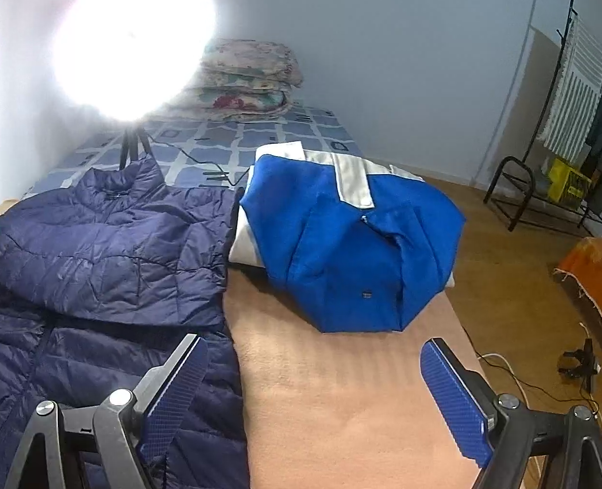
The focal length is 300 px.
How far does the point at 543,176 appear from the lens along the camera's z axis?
1.46 meters

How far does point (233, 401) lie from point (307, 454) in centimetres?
9.0

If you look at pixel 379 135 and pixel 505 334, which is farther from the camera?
pixel 379 135

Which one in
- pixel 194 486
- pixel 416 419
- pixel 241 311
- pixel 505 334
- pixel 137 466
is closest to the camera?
pixel 137 466

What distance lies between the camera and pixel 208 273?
368 mm

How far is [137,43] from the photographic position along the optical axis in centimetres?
40.7

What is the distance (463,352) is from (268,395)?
0.926ft

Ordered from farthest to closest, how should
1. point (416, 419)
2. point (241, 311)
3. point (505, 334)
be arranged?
point (505, 334) → point (241, 311) → point (416, 419)

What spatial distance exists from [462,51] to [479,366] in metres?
1.83

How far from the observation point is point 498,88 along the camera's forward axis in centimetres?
147.7

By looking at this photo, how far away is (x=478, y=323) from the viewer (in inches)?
33.04

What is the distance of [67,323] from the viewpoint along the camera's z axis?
277mm

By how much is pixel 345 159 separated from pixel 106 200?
1.488 feet

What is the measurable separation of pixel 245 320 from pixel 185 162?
49.1cm

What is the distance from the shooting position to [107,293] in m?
0.33

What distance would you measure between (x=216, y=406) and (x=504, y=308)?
3.529ft

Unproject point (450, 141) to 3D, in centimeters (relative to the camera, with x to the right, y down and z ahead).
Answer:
(99.2, -69.4, 172.1)

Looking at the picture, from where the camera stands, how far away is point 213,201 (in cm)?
48.7

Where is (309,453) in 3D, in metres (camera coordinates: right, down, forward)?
(0.006, 0.205, 0.239)

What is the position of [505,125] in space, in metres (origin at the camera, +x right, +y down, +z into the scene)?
(1.476, -0.874, 1.651)

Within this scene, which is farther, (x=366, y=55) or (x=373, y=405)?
(x=366, y=55)

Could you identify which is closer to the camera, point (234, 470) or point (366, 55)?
point (234, 470)

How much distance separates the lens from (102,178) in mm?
515
